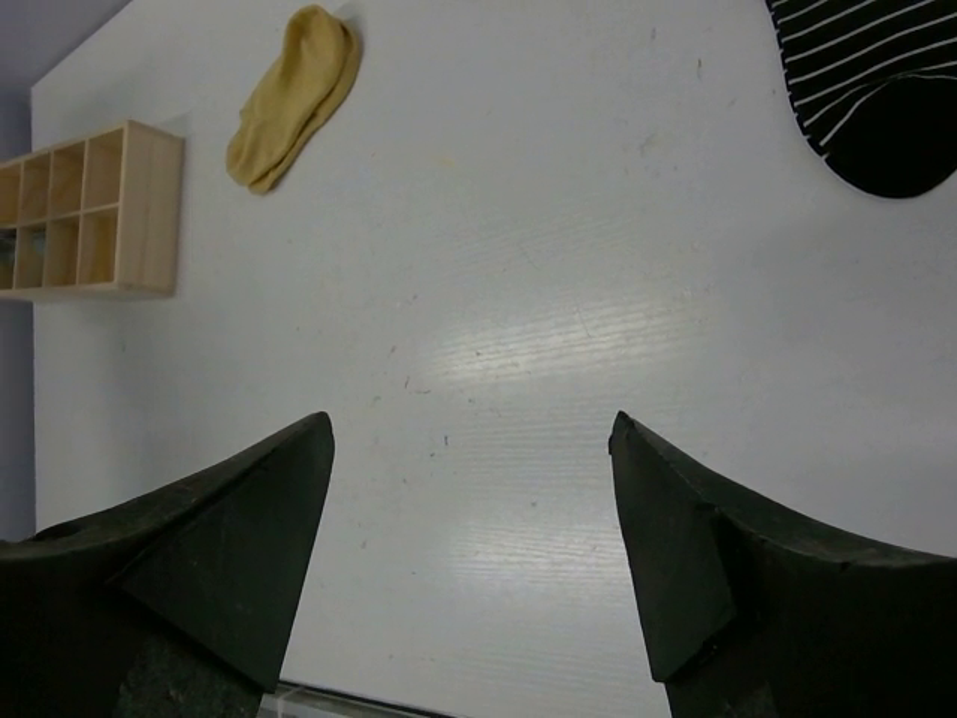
(1) Pulling a string tight with the striped sock near <869, 63> as the anchor and the mustard-yellow sock near <307, 83> as the far end, which way does it stretch in the image, right or left?
Solution: left
(2) Which direction, left or right, is a sideways-moving arm going if it passes over the mustard-yellow sock near <307, 83> before the striped sock near <869, 63>?
Solution: right
(3) If the two were slid sideways, each keeping its distance from the camera, until they overlapped in the picture, which of the mustard-yellow sock near <307, 83> or the striped sock near <869, 63> would be partly hidden?
Solution: the mustard-yellow sock
